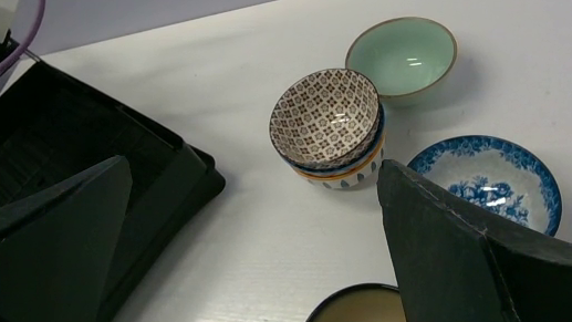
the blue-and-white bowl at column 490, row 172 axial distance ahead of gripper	0.125 metres
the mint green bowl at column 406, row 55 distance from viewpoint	0.514 metres
